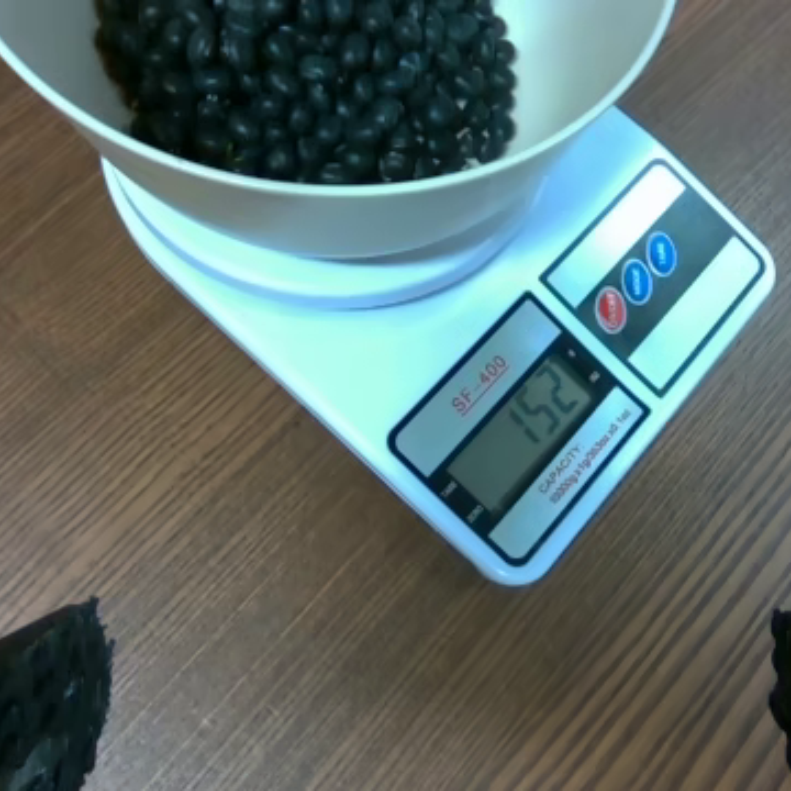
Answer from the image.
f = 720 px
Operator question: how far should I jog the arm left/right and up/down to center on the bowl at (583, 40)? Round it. 4 cm to the right, 7 cm up
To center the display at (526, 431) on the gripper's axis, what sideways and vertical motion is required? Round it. 2 cm to the right, 3 cm down
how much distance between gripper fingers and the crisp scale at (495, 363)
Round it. about 13 cm
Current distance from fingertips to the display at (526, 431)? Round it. about 13 cm
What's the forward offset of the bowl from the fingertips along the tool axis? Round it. about 16 cm
